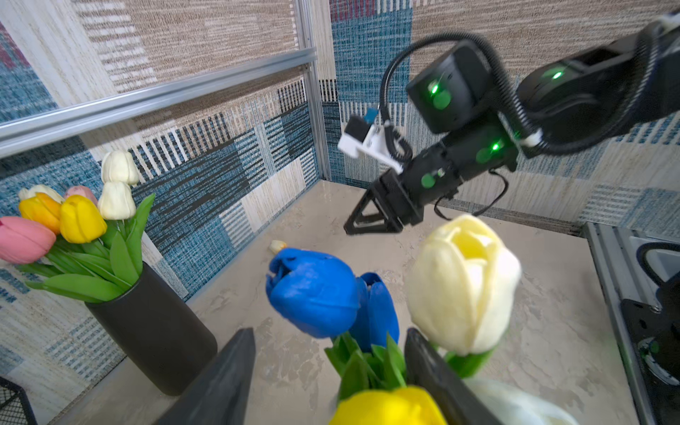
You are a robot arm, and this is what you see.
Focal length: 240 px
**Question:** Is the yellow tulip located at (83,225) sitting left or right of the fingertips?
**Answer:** Left

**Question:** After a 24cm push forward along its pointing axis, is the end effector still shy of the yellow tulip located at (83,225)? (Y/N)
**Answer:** N

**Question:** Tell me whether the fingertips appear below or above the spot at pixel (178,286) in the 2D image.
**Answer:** Below

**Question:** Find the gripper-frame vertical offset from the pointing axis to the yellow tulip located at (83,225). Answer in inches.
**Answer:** 1.5in down

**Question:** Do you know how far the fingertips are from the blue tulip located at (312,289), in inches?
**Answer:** 1.0in

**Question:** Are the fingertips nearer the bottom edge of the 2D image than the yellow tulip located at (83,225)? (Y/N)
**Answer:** Y

